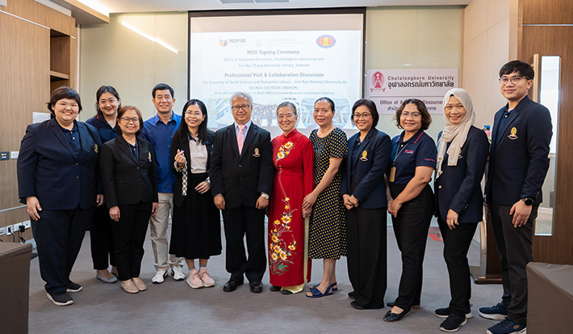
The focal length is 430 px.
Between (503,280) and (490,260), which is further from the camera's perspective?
(490,260)

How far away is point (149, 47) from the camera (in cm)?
619

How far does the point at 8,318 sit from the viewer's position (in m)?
1.82

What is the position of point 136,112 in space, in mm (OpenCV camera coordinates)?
(-1150, -422, 3259)

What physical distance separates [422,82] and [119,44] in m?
4.38

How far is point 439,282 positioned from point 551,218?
3.81ft

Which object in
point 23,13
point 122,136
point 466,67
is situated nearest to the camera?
point 122,136

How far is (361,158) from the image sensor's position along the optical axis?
2.94 m

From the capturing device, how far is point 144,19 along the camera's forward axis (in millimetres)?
6158

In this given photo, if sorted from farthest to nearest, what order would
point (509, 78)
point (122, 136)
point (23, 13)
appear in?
point (23, 13), point (122, 136), point (509, 78)

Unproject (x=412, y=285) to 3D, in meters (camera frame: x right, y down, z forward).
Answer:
(0.82, 0.77, 2.77)

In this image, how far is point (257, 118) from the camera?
6.14 m

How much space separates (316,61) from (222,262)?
317 cm

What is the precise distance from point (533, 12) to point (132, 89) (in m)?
5.11

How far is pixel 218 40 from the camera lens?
6.07 metres

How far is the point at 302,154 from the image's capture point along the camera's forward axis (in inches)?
124

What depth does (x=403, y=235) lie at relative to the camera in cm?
282

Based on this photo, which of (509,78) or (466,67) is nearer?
(509,78)

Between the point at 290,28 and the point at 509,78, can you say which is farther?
the point at 290,28

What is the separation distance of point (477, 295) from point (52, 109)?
350 cm

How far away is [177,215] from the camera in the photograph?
3.40 meters

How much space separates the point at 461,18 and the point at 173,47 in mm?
4039

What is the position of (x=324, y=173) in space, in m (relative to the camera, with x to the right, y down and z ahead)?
(0.28, 0.05, 3.11)
